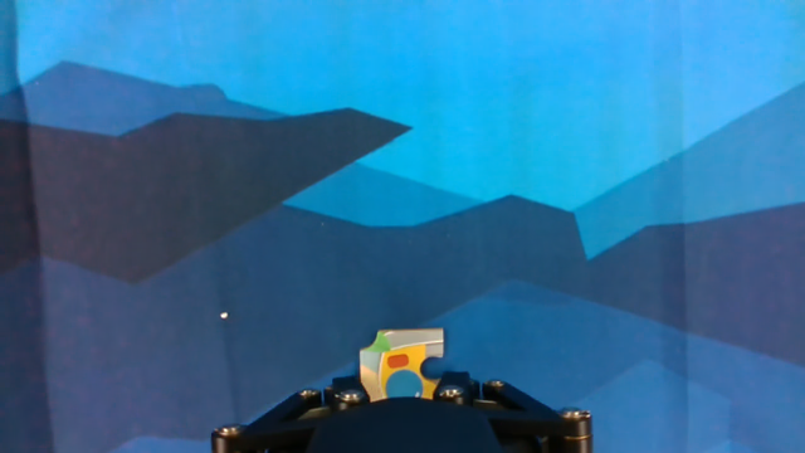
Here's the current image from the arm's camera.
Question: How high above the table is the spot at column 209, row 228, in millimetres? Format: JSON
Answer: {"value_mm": 0}

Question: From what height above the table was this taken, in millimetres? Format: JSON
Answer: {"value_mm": 261}

